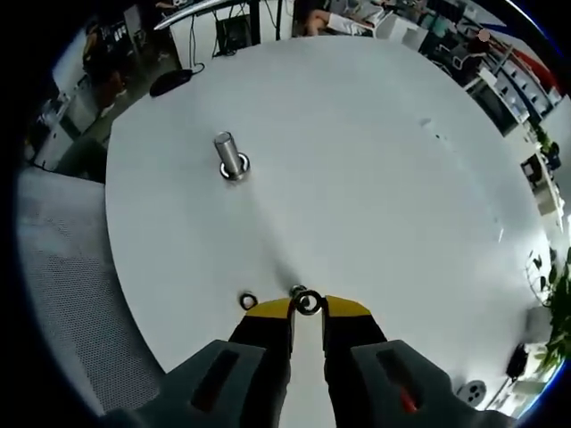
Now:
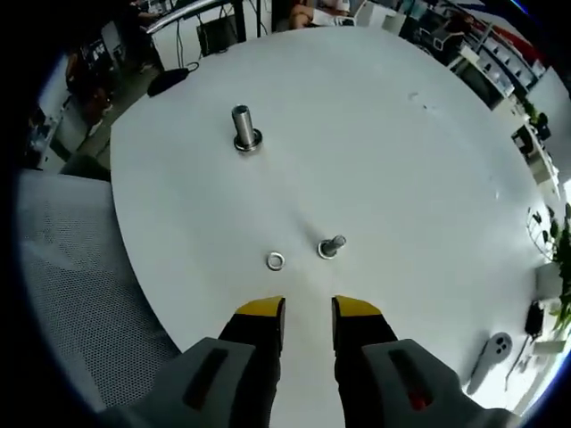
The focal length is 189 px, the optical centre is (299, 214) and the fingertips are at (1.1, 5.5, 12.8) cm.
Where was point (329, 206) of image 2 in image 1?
[311, 248]
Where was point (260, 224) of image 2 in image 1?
[237, 260]
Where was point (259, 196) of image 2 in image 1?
[239, 230]
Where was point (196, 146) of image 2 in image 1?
[184, 165]
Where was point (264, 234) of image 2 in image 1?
[239, 271]
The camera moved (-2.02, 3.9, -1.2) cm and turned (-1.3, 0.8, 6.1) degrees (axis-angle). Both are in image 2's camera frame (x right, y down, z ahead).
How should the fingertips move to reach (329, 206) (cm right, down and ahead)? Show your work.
Same point in image 1: (311, 248)
Lens distortion: small
Without the rotation = (311, 248) rotated by (1.3, -0.8, -6.1) degrees = (312, 242)
Disparity in y = 242 - 206 = 36 px
Pixels from centre = 242 - 214 = 28 px
Depth = (focal length × move down - pixels from centre × move ahead) / disparity = (189 × 3.9 - 28 × (-1.2)) / 36 = (737.1 - (-33.6)) / 36 = 770.7 / 36 = 21.4 cm
Right of the camera = (x - centre x) × depth / focal length = (329 - 299) × 21.4 / 189 = 3.4 cm
Down from the camera = (y - centre y) × depth / focal length = (206 - 214) × 21.4 / 189 = -0.9 cm
From the fingertips = (right, down, depth) - fingertips = (3.4, -0.9, 21.4) - (1.1, 5.5, 12.8) = (2.3, -6.4, 8.6) cm
Would closing now pinch that exact spot? no
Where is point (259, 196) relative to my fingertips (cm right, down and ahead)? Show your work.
Same point in image 1: (239, 230)
Lens distortion: small
Without the rotation = (239, 230) rotated by (1.3, -0.8, -6.1) degrees = (238, 232)
Disparity in y = 232 - 196 = 36 px
Pixels from centre = 232 - 214 = 18 px
Depth = (focal length × move down - pixels from centre × move ahead) / disparity = (189 × 3.9 - 18 × (-1.2)) / 36 = (737.1 - (-21.6)) / 36 = 758.7 / 36 = 21.1 cm
Right of the camera ≈ -4.6 cm
Down from the camera ≈ -2.1 cm
From the fingertips = (right, down, depth) - fingertips = (-4.6, -2.1, 21.1) - (1.1, 5.5, 12.8) = (-5.7, -7.6, 8.3) cm
Would closing now pinch that exact spot? no
